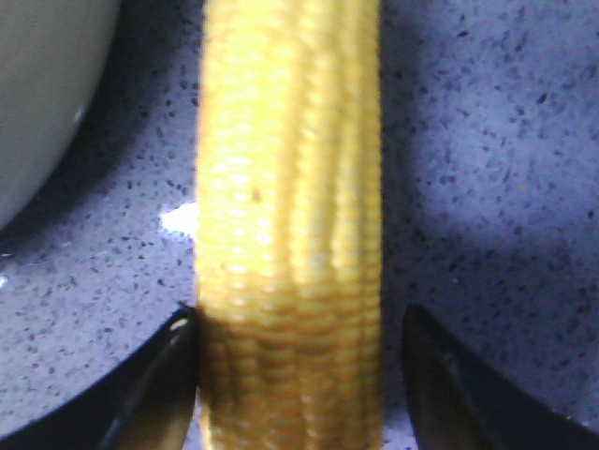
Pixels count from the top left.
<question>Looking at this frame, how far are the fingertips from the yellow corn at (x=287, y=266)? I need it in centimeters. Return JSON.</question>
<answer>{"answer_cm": 3.3}</answer>
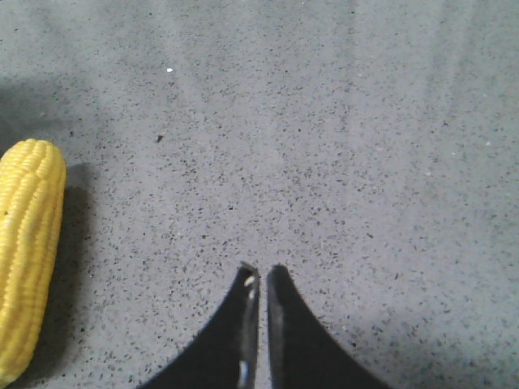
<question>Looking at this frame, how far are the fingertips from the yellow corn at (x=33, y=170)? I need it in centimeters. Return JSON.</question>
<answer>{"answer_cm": 20.3}</answer>
